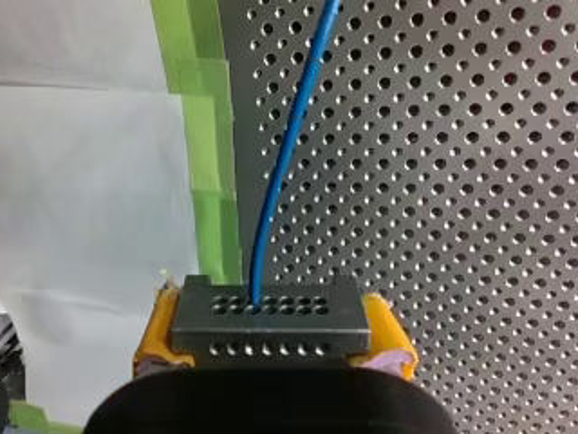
Question: So how far away from us is pixel [150, 93] in this picture in millimeters?
Answer: 425 millimetres, roughly.

Question: Could you estimate how far pixel [179, 210] is from the camera in millimeters?
Answer: Looks like 476 millimetres.

Question: In the actual world, pixel [448, 176] is how far from pixel [512, 283] in millimeters?
Answer: Around 110 millimetres.

Question: Is pixel [277, 29] in front of pixel [512, 283], as seen from the camera? Return a boolean.
Answer: True

Question: Need depth of pixel [44, 210] from the camera. Answer in millimeters.
Answer: Maybe 523 millimetres.

Question: Camera-to-pixel [427, 261] range in millimeters?
Answer: Depth: 448 millimetres.

